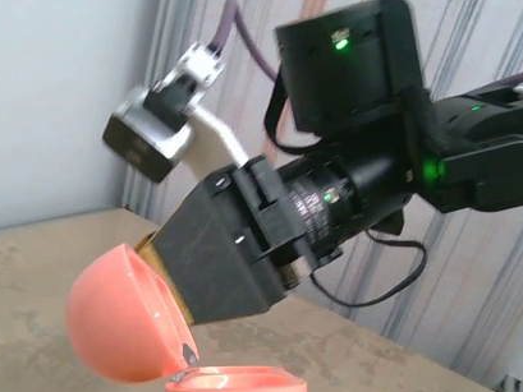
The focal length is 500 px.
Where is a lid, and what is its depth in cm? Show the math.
Position in the image: (129, 333)
Opposite edges: (93, 263), (151, 379)
Span in pixels = √((151 - 93)² + (379 - 263)²) = 130 px
Real span ≈ 1.9 cm
Depth = focal length · real span / span in pixels = 500 · 1.9 / 130 = 7.3 cm
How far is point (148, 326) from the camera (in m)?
0.069
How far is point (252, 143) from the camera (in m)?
0.868
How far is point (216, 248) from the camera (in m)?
0.199
